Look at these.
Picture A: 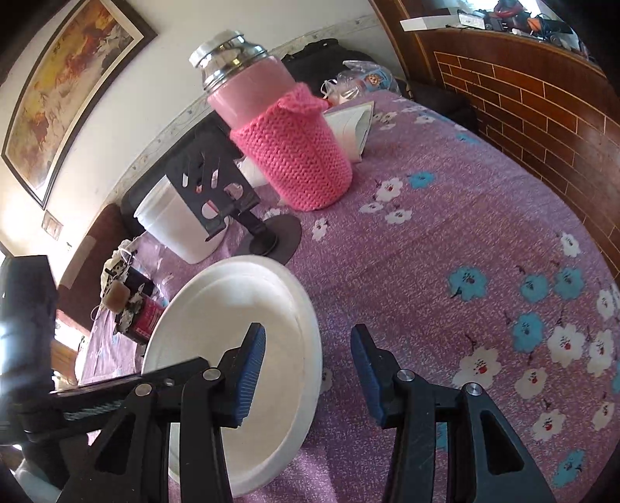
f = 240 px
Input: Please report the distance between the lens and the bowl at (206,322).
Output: That's 16.8 centimeters.
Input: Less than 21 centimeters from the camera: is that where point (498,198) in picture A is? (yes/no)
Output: Yes.
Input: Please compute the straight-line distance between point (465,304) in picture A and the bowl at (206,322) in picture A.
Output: Just about 17.6 centimeters.
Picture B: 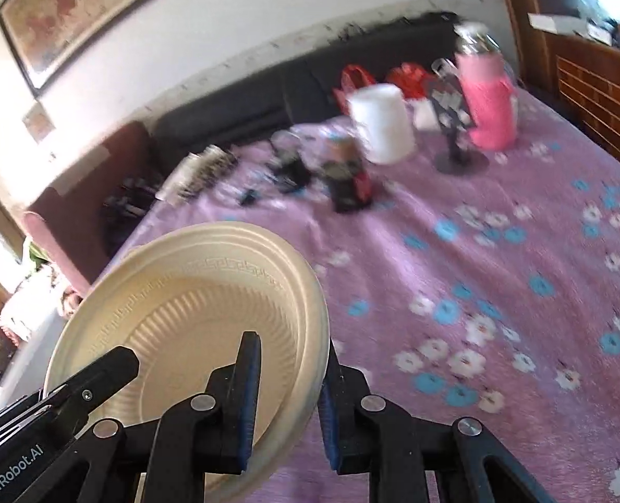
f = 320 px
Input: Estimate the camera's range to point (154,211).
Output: Around 68.1 centimeters.
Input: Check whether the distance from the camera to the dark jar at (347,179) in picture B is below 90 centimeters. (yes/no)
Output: Yes.
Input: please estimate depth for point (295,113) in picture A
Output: It's 14.8 centimeters away.
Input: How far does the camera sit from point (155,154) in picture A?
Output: Point (155,154) in picture A sits about 125.7 centimeters away.
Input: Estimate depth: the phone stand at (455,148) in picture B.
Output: Approximately 42.3 centimeters.
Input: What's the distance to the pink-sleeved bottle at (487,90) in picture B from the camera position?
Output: About 34.7 centimeters.
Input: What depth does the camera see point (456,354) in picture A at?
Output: 10.2 centimeters.
